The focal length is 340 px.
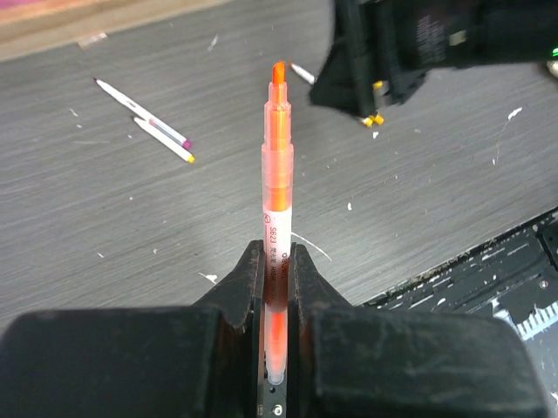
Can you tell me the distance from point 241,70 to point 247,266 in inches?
14.88

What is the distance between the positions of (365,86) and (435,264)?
0.917ft

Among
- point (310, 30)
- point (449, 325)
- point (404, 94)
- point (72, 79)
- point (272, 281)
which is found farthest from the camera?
point (310, 30)

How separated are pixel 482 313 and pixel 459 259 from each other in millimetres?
73

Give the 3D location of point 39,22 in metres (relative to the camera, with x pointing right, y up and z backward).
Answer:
(-0.250, 0.196, -0.353)

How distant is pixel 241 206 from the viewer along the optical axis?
40.6 centimetres

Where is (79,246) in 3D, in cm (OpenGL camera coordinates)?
(-21.5, -3.8, -36.6)

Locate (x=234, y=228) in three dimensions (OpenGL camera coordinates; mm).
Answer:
(-53, -21, -401)

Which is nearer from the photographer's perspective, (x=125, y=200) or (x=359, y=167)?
(x=125, y=200)

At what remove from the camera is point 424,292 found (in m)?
0.435

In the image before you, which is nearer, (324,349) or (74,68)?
(324,349)

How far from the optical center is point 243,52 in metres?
0.438

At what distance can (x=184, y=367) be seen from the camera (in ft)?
0.103

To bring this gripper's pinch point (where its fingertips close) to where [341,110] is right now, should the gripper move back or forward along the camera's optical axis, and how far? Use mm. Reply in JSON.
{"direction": "forward", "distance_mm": 160}

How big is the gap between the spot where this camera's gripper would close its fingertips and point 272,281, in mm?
27

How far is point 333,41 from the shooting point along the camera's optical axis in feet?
0.859

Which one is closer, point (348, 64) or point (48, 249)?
point (348, 64)

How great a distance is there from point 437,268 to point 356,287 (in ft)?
0.382

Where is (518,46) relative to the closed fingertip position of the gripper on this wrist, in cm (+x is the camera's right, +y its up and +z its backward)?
(14.2, 11.3, -4.9)

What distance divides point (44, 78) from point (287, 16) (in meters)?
0.309

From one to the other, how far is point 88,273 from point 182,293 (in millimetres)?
101

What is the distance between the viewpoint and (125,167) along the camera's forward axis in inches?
15.26

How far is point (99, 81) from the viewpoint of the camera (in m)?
0.392

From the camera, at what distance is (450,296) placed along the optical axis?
44.0 centimetres

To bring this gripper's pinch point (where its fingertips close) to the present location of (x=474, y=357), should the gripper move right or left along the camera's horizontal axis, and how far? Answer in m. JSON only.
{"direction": "right", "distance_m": 0.021}

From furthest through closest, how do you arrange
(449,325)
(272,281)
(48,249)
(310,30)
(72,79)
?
(310,30)
(72,79)
(48,249)
(272,281)
(449,325)

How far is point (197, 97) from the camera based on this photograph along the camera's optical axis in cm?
41.7
